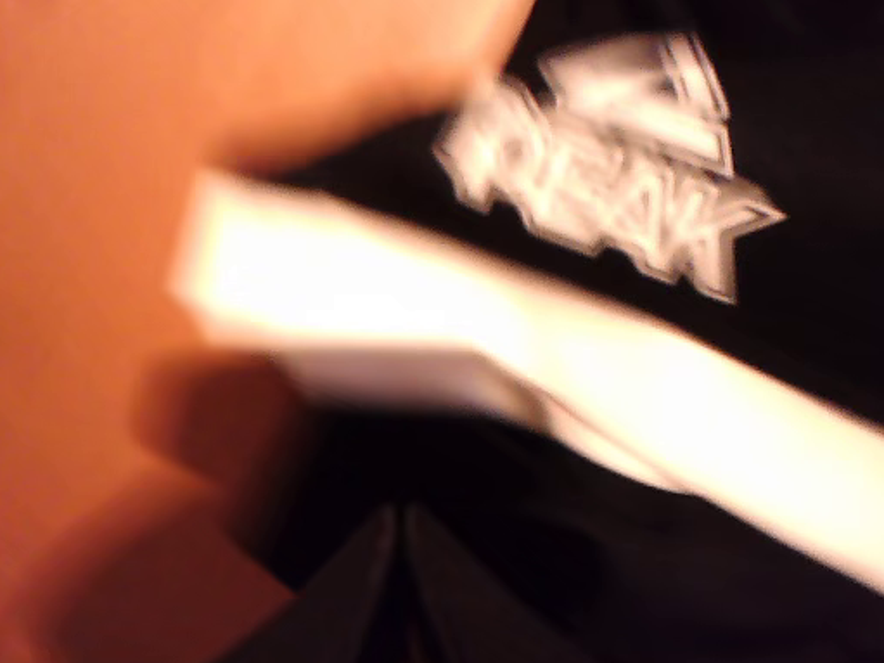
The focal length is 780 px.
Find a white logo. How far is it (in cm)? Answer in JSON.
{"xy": [621, 161], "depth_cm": 15.7}
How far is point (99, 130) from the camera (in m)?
0.185
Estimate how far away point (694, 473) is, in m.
0.164
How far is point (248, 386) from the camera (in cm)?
18.9
